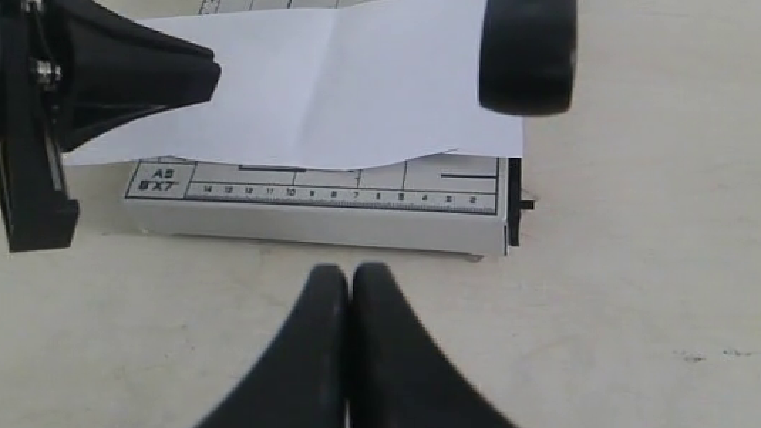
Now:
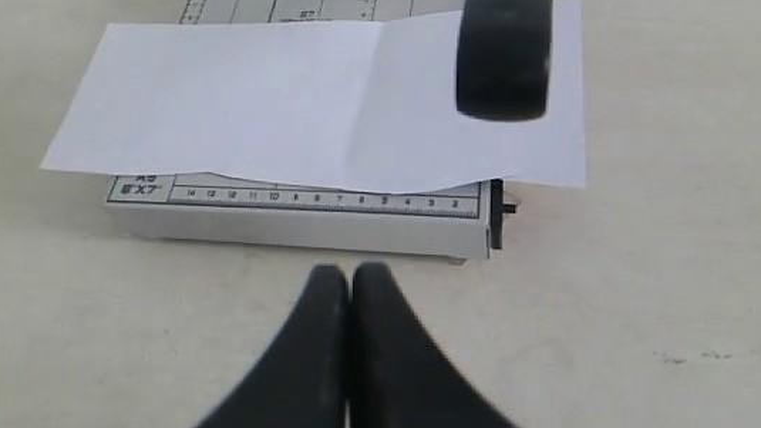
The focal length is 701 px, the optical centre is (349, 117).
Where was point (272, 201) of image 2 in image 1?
[288, 197]
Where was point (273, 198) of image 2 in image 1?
[290, 194]
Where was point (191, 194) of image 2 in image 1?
[208, 190]
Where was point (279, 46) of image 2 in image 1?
[295, 42]
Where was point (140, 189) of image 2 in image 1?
[157, 185]
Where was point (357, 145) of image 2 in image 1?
[374, 141]
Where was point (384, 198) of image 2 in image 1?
[401, 194]
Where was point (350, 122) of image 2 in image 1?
[367, 119]
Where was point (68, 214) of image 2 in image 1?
[86, 209]
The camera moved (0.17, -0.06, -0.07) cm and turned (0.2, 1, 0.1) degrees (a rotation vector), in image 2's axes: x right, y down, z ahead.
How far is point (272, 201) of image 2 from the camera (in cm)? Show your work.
In image 1: (288, 197)
Lens distortion: small
Corrected for the turn = (288, 197) rotated by (-0.2, -1, -0.1) degrees = (276, 200)
Shift in x = 276 - 272 = 4 px, too small to triangulate
Estimated depth ≈ 31.1 cm
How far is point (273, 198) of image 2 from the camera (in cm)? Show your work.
In image 1: (290, 194)
Lens distortion: small
Corrected for the turn = (290, 194) rotated by (-0.2, -1, -0.1) degrees = (278, 197)
Shift in x = 278 - 273 = 5 px, too small to triangulate
Estimated depth ≈ 31.2 cm
